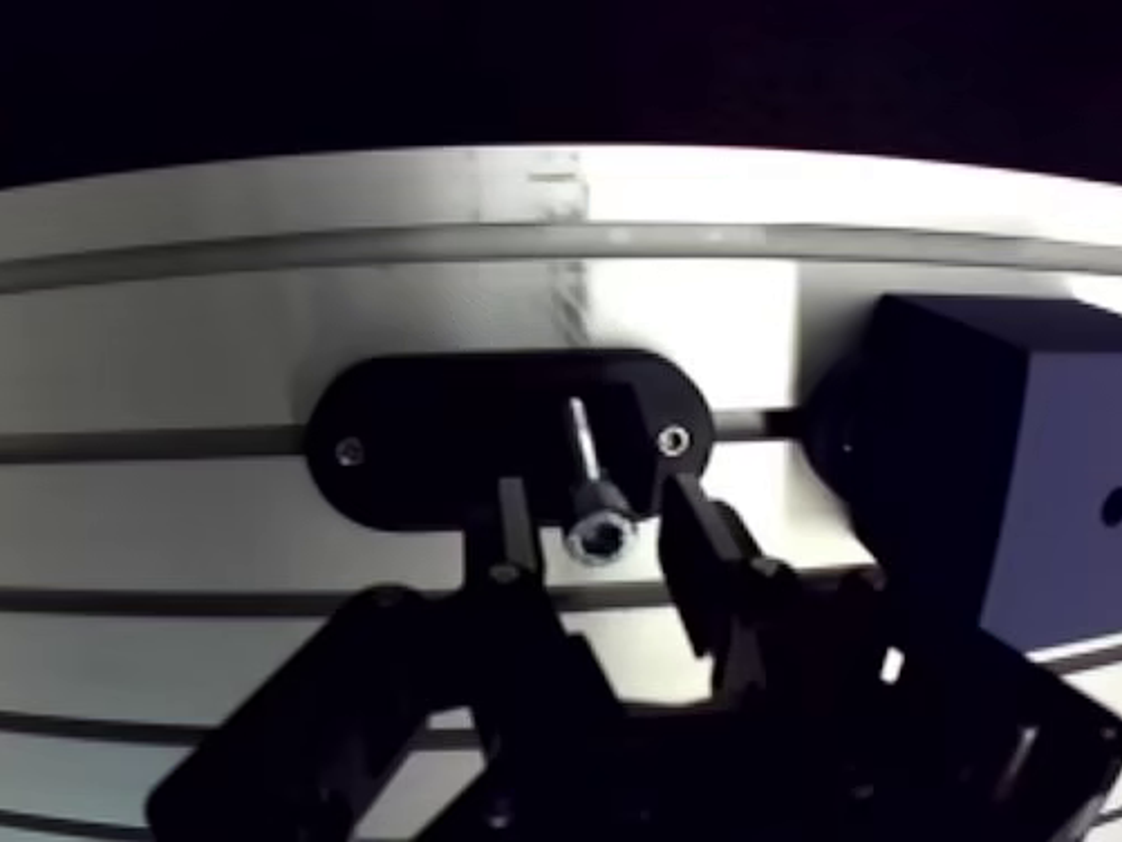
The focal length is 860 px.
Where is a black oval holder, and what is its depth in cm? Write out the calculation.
Location: (397, 437)
Endpoints: (305, 448), (712, 431)
Apparent size = sqrt((712 - 305)**2 + (448 - 431)**2) = 407 px
Actual size ~ 10.4 cm
Depth = focal length * actual size / apparent size = 860 * 10.4 / 407 = 22.0 cm
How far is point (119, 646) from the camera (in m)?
0.25
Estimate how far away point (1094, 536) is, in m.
0.16
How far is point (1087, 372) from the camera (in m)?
0.15
